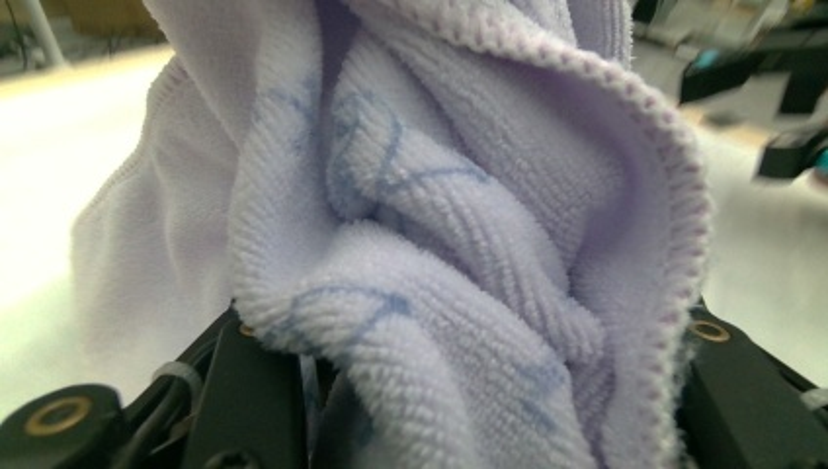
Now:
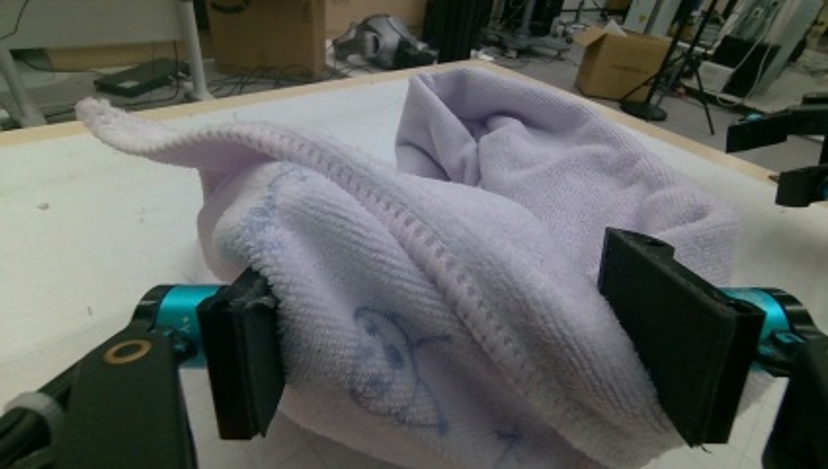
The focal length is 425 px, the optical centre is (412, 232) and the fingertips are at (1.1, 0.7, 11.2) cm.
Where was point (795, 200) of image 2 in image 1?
[783, 172]
